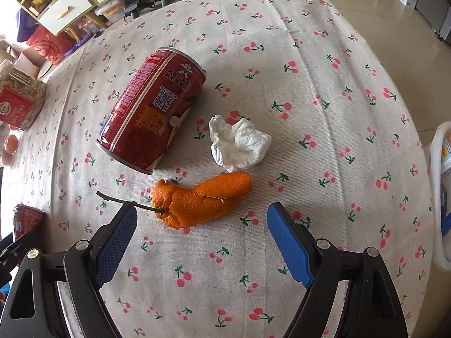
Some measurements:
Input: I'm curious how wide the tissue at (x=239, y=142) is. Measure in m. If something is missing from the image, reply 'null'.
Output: 0.04
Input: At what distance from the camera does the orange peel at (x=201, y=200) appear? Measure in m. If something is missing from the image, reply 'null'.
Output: 0.12
